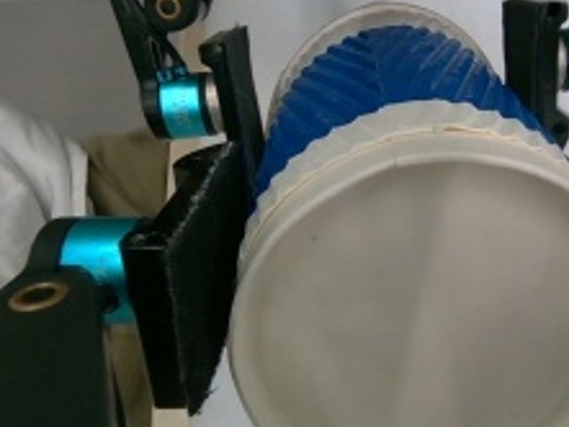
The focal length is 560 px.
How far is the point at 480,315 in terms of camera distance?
76 millimetres

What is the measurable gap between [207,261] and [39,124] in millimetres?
302

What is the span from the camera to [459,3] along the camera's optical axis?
0.290m

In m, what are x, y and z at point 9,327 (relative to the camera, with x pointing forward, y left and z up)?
(0.069, 0.031, -0.013)

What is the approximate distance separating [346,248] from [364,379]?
0.071 feet

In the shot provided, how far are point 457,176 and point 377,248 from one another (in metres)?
0.014

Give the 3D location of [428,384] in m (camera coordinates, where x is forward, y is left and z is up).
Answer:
(0.081, -0.022, -0.026)

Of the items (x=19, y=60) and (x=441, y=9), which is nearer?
(x=441, y=9)

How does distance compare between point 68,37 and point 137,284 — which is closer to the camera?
point 137,284

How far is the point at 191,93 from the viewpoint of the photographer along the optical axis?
0.420 feet

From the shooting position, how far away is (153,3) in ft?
0.403

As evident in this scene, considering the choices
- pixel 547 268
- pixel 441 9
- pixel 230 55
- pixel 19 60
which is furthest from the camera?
pixel 19 60

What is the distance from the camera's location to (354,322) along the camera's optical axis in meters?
0.078

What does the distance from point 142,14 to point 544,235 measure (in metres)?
0.095

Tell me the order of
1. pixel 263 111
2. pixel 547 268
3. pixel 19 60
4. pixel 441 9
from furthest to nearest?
pixel 19 60, pixel 441 9, pixel 263 111, pixel 547 268

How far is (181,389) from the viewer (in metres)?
0.082

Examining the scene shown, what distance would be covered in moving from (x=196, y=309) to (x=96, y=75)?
1331 mm

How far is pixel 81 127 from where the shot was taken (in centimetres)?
122.7

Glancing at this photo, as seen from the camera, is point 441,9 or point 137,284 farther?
point 441,9

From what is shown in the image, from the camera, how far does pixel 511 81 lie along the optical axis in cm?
13.8

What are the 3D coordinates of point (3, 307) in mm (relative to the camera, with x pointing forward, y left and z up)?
(73, 33, -11)

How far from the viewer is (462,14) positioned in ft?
0.934
